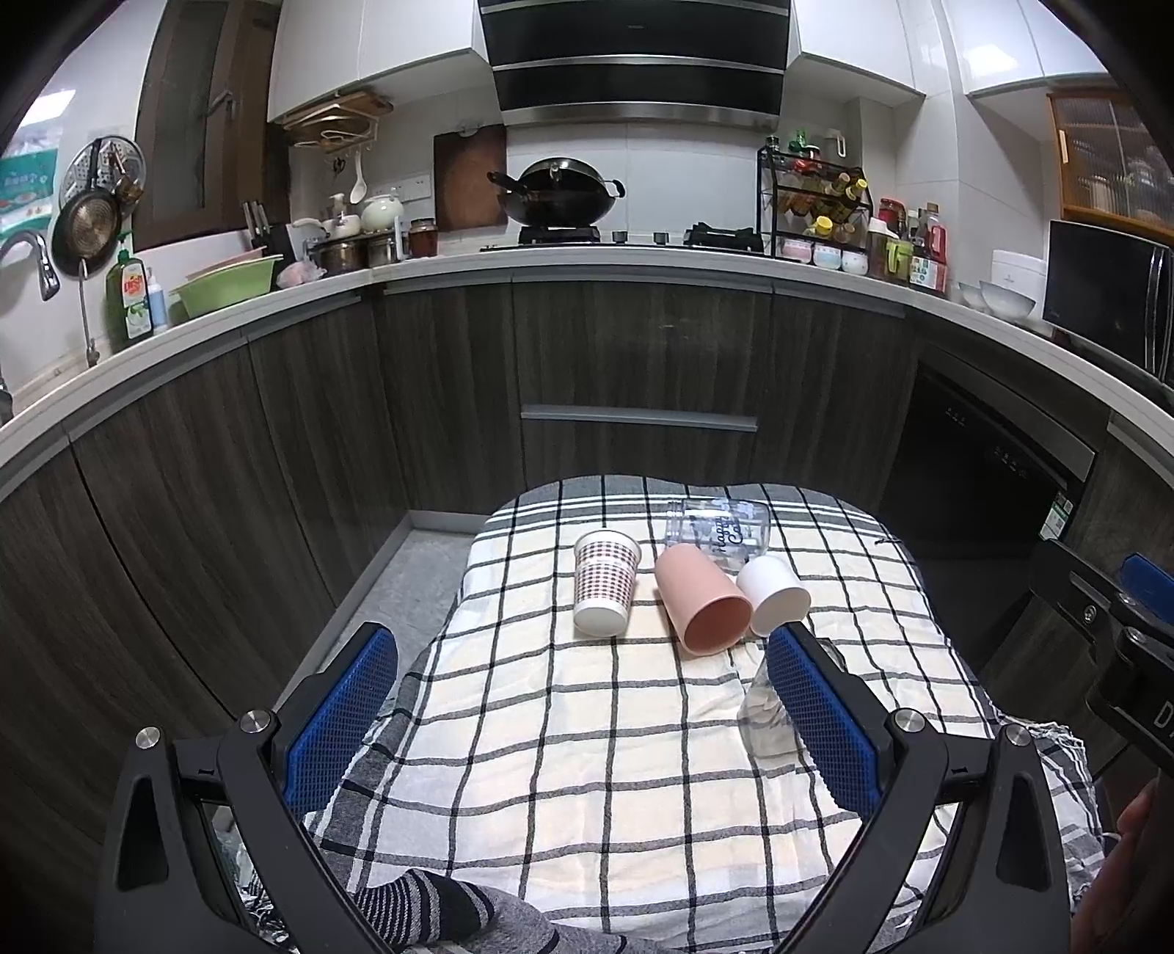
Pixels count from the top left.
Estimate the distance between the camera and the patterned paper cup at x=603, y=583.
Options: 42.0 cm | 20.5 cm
42.0 cm
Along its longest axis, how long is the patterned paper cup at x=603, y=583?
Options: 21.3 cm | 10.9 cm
10.9 cm
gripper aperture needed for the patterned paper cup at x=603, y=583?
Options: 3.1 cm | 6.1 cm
6.1 cm
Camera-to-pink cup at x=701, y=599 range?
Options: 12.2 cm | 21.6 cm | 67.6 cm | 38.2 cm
38.2 cm
